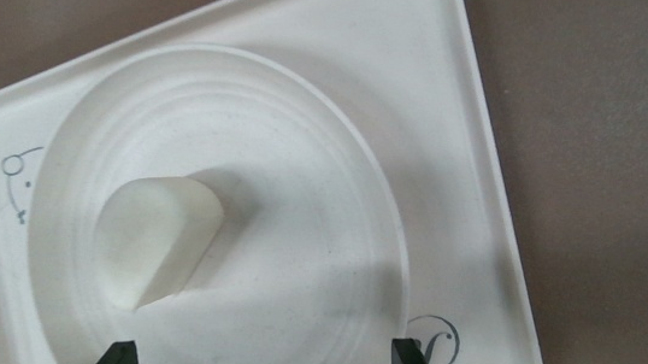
**Question:** Is the width of the bun under 2.1 centimetres? (yes/no)
**Answer:** No

**Question:** Relative to the bun at 158,240, how far left/right, up/down and forward/back is the plate at 221,252, using the camera's directions?
**Answer:** Right 2.1 centimetres / down 1.0 centimetres / forward 3.5 centimetres

